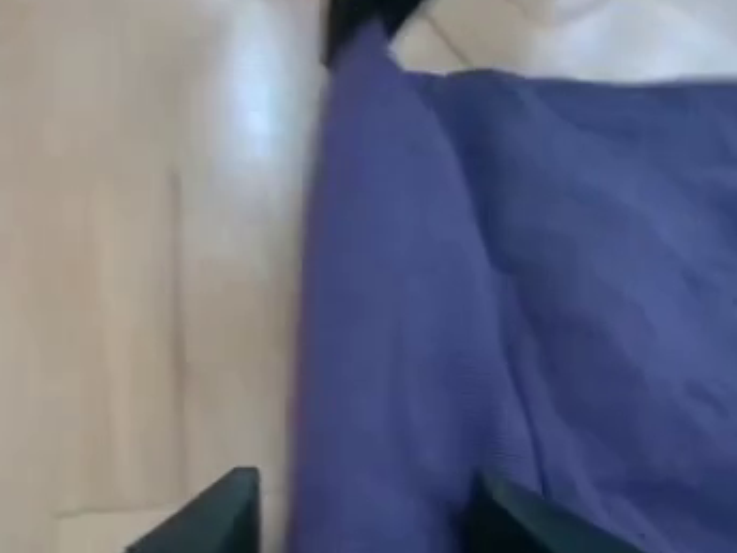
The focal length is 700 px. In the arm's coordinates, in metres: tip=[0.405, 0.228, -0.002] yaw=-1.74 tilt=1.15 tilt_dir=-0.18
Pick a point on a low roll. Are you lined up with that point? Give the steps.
Low roll: pixel (371, 414)
Going straight down, the gripper lands at: (371, 491)
Offset right in the picture: about 0.001 m
Offset up in the picture: about 0.016 m
Picture right, in the arm's axes = (cos(yaw), sin(yaw)) = (cos(-1.74), sin(-1.74)) = (-0.168, -0.986)
Picture up, in the arm's axes = (-sin(yaw), cos(yaw)) = (0.986, -0.168)
Move = offset right * picture right + offset up * picture up = 0.001 * (-0.168, -0.986) + 0.016 * (0.986, -0.168) = (0.016, -0.004) m
Goal = tip + move = (0.405, 0.228) + (0.016, -0.004) = (0.421, 0.224) m
Distance to move = sqrt(0.016^2 + (-0.004)^2) = 0.016 m
Lined up (within 0.02 m)? 0.016 < 0.02, so yes
